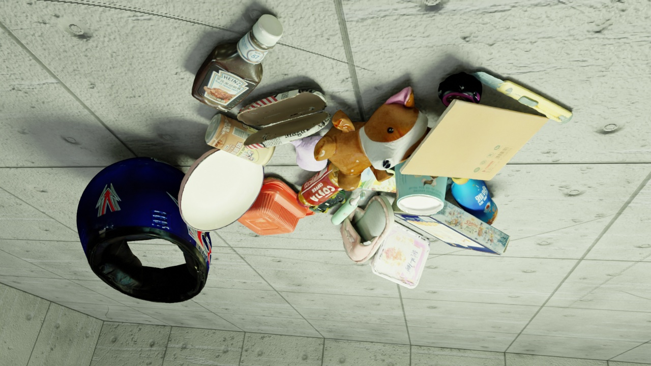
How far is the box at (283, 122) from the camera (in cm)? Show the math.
Edges: (243, 143), (331, 117)
Actual span ~ 14.8 cm
Span in pixels = sqrt((331 - 243)**2 + (143 - 117)**2) = 92 px
Focal length ~ 470 px
Distance from the camera = focal length * actual span / span in pixels = 470 * 14.8 / 92 = 75.6 cm
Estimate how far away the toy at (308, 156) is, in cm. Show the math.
Edges: (308, 136), (315, 171)
Actual span ~ 6.7 cm
Span in pixels = sqrt((315 - 308)**2 + (171 - 136)**2) = 36 px
Distance from the camera = focal length * actual span / span in pixels = 470 * 6.7 / 36 = 87.5 cm
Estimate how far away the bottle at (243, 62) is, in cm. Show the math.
Edges: (273, 16), (207, 105)
Actual span ~ 16.0 cm
Span in pixels = sqrt((273 - 207)**2 + (105 - 16)**2) = 111 px
Distance from the camera = focal length * actual span / span in pixels = 470 * 16.0 / 111 = 67.7 cm
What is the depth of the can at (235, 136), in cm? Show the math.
Edges: (207, 126), (274, 152)
Actual span ~ 12.8 cm
Span in pixels = sqrt((274 - 207)**2 + (152 - 126)**2) = 72 px
Distance from the camera = focal length * actual span / span in pixels = 470 * 12.8 / 72 = 83.6 cm
